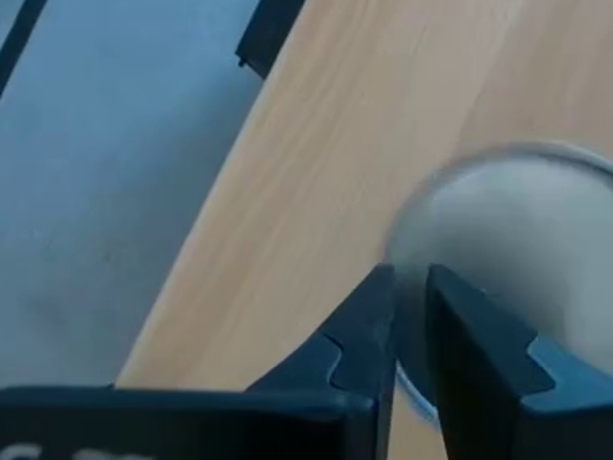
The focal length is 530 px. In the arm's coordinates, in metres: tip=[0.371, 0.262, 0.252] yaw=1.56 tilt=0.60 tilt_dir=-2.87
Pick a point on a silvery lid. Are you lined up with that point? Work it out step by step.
Silvery lid: pixel (543, 265)
Spot straight below the gripper: (438, 302)
Offset right in the picture ≈ 0.027 m
Offset up in the picture ≈ 0.005 m
Picture right, in the arm's axes = (cos(yaw), sin(yaw)) = (cos(1.56), sin(1.56)) = (0.011, 1.000)
Picture up, in the arm's axes = (-sin(yaw), cos(yaw)) = (-1.000, 0.011)
Move = offset right × picture right + offset up × picture up = 0.027 × (0.011, 1.000) + 0.005 × (-1.000, 0.011) = (-0.005, 0.027) m
New position = tip + move = (0.371, 0.262) + (-0.005, 0.027) = (0.366, 0.289) m
Distance to move = √((-0.005)² + 0.027²) = 0.027 m
Lined up (within 0.02 m)? 0.027 ≥ 0.02, so no
